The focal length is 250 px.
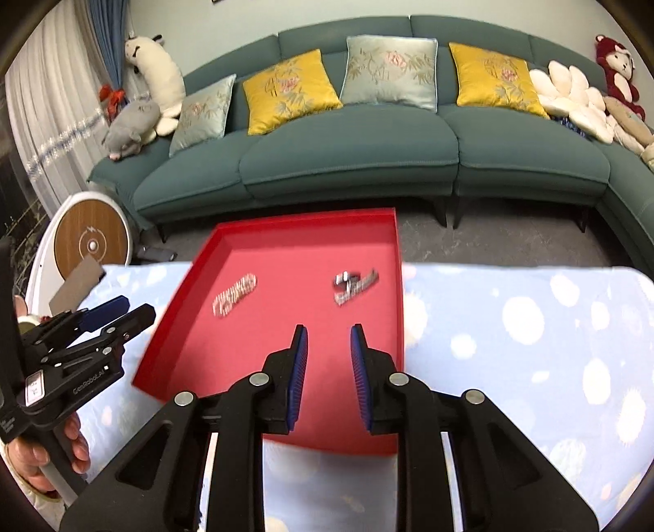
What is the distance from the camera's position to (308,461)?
0.150 metres

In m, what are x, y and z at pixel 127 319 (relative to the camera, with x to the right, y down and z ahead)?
(-0.145, 0.039, 0.137)

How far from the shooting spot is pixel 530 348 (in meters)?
0.167

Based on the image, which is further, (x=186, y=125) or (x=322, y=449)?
(x=186, y=125)

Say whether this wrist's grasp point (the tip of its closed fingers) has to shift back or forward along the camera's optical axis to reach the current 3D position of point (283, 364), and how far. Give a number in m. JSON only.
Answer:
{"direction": "back", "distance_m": 0.042}

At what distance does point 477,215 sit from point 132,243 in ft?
5.418

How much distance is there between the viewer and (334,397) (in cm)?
18.8

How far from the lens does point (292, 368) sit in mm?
83

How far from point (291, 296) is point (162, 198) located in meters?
0.968

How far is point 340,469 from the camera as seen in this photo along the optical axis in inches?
5.62

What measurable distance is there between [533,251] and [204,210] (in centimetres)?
129.2

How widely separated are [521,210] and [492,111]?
0.448 m

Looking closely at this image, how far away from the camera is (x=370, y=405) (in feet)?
0.227

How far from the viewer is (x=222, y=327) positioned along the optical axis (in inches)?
10.28

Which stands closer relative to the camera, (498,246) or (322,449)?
(322,449)

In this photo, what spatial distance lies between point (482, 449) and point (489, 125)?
2.861ft

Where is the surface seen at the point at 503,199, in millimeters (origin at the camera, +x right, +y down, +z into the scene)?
(795, -298, 907)

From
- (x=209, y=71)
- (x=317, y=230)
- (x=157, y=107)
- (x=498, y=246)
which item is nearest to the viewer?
(x=317, y=230)

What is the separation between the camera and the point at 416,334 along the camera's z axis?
0.213m

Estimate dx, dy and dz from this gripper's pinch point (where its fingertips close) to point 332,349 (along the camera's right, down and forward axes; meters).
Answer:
(0.004, 0.040, 0.092)

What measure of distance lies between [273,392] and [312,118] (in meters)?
0.995

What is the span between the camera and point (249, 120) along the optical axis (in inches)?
42.04

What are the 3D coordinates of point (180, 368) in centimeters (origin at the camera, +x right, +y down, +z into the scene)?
(-16.4, 11.5, 22.9)

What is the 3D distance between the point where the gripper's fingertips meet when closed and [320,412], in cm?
9.8

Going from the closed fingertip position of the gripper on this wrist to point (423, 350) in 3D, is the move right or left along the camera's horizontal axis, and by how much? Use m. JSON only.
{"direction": "right", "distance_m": 0.083}

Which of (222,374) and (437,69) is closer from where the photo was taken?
(222,374)

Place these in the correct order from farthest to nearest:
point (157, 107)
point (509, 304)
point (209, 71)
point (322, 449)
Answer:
1. point (209, 71)
2. point (157, 107)
3. point (509, 304)
4. point (322, 449)
